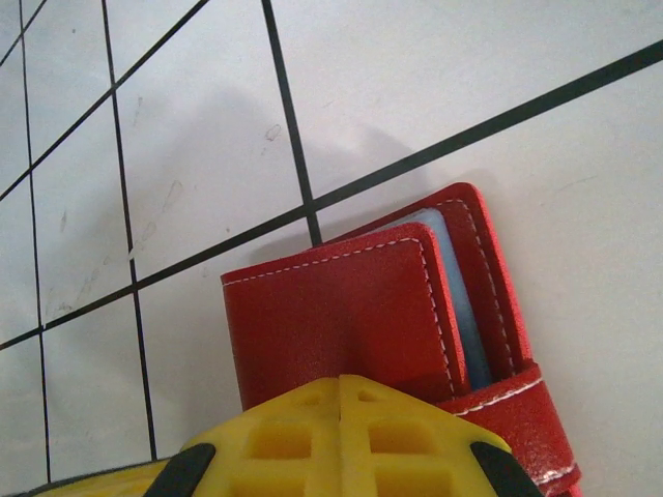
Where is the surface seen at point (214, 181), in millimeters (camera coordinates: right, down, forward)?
(-40, -25, 142)

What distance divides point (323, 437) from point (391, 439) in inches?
0.52

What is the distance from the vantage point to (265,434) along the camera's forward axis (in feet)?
0.23

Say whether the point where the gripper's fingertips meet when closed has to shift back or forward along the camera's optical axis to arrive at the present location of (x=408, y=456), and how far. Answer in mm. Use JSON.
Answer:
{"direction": "back", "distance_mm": 33}

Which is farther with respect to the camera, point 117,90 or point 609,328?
point 117,90

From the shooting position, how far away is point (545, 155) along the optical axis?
0.09m

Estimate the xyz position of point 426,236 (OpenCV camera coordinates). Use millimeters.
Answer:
(19, -3, 80)

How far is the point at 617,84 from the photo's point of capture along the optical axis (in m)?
0.08

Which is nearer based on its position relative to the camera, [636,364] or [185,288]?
[636,364]

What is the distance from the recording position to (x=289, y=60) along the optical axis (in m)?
0.13

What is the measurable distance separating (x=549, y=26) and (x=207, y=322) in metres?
0.13

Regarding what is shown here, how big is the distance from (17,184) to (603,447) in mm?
304

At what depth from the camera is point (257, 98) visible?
0.13m

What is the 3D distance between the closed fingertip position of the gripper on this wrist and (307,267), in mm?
32

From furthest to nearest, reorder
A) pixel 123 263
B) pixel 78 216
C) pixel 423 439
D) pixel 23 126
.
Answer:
pixel 23 126 → pixel 78 216 → pixel 123 263 → pixel 423 439

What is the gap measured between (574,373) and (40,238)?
0.25 m

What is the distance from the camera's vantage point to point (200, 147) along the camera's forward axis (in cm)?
14.8

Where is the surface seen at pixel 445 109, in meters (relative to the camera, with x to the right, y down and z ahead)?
(0.028, -0.034, 0.098)

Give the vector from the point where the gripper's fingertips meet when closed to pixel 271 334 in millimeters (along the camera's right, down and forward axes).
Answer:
(-17, -14, 10)

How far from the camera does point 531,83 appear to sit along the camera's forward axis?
87 millimetres

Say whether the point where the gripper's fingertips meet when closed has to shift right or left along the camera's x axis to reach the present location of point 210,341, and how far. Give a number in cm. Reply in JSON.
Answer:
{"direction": "left", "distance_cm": 4.3}

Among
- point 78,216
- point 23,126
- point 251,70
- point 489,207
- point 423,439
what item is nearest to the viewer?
point 423,439

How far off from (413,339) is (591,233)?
4.1 centimetres

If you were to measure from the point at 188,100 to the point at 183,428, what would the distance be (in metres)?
0.12

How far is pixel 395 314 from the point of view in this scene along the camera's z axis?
3.28 inches

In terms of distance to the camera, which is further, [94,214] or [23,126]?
[23,126]

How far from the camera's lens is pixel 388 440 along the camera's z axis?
72mm
